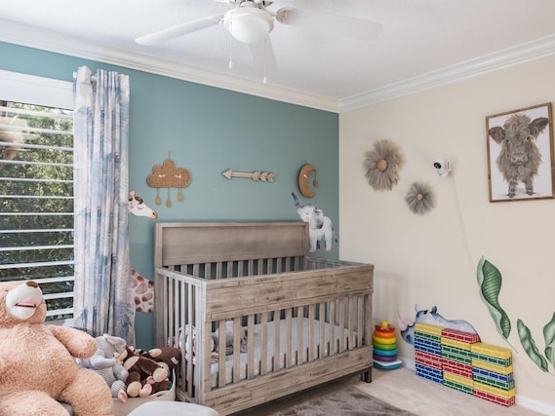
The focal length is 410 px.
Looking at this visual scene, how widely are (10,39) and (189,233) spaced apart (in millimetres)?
1610

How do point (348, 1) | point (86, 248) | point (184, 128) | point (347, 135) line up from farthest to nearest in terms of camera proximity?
point (347, 135) → point (184, 128) → point (86, 248) → point (348, 1)

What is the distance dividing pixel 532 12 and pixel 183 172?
237cm

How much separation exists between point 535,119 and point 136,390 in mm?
2915

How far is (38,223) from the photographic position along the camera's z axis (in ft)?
8.17

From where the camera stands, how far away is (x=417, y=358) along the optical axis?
126 inches

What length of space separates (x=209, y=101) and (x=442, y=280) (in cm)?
229

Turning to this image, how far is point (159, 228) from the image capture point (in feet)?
9.30

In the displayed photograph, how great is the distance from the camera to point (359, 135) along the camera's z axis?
152 inches

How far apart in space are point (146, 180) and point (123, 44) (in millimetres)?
902

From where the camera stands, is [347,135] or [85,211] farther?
[347,135]

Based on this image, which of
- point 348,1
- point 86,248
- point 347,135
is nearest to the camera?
point 348,1

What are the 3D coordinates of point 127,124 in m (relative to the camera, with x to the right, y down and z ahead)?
(-0.98, -0.55, 2.66)

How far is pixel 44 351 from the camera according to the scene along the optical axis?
175 cm

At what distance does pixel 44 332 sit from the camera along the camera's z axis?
1840 millimetres

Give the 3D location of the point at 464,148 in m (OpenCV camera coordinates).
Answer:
(1.40, -0.45, 3.04)

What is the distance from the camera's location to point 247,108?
3400mm

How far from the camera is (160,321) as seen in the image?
110 inches

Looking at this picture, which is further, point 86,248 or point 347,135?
point 347,135

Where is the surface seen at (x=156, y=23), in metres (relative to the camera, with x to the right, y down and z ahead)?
(-0.70, -1.06, 2.35)

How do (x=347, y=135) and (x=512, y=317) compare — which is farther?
(x=347, y=135)

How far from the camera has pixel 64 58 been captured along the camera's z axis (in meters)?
2.58

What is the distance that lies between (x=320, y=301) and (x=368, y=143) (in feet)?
5.55
